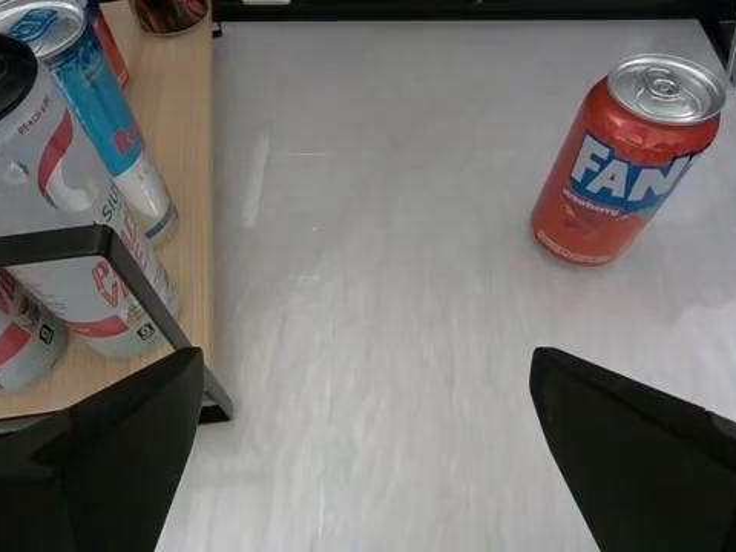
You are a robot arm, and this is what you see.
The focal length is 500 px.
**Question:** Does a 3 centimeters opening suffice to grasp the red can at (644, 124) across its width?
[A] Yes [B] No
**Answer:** B

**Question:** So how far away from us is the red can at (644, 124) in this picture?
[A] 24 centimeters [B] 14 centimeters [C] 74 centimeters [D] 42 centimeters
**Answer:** A

